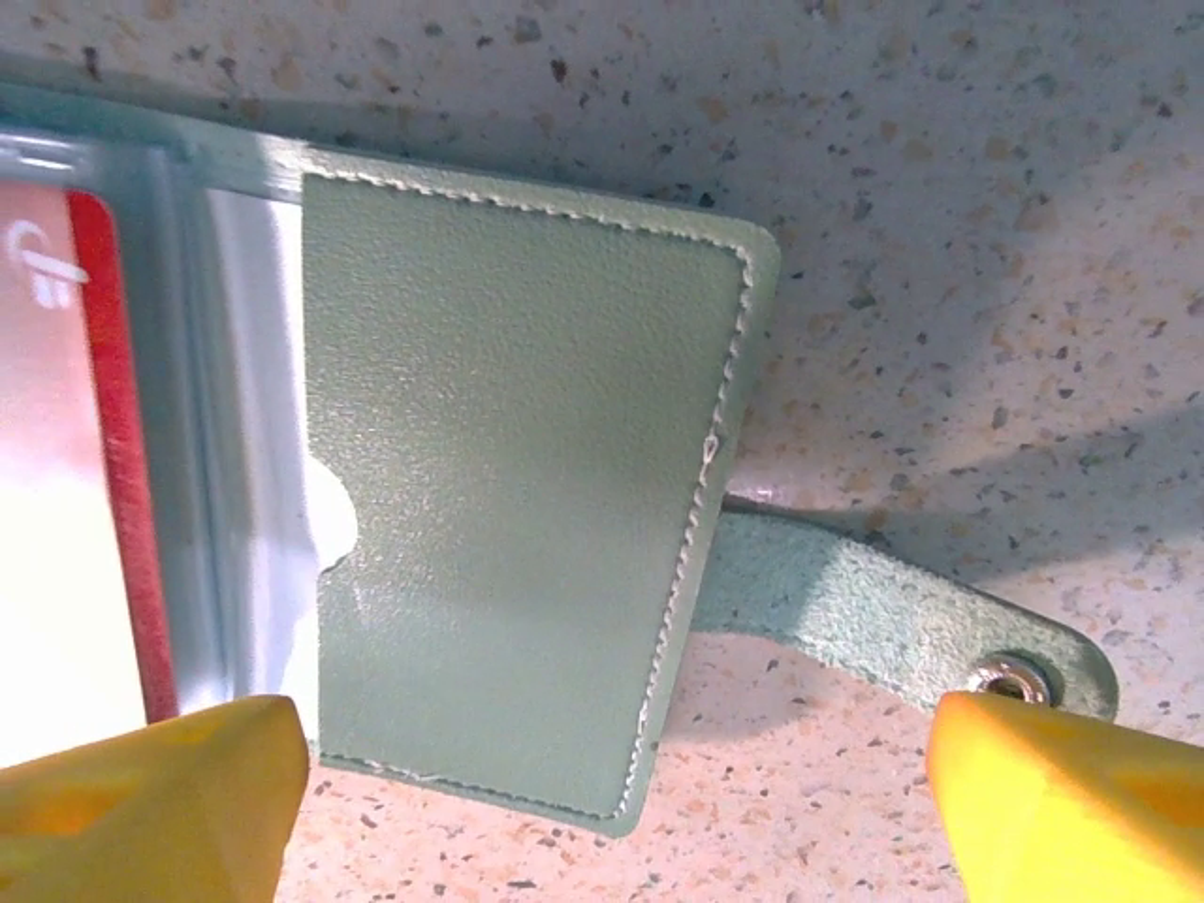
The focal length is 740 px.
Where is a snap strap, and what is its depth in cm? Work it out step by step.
Position in the image: (885, 610)
Edge pixels: (892, 693), (933, 573)
Span in the image = sqrt((933 - 892)^2 + (693 - 573)^2) = 127 px
True span ≈ 1.9 cm
Depth = focal length * true span / span in the image = 740 * 1.9 / 127 = 11.1 cm
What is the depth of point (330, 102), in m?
0.09
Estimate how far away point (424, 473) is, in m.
0.10
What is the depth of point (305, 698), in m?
0.13
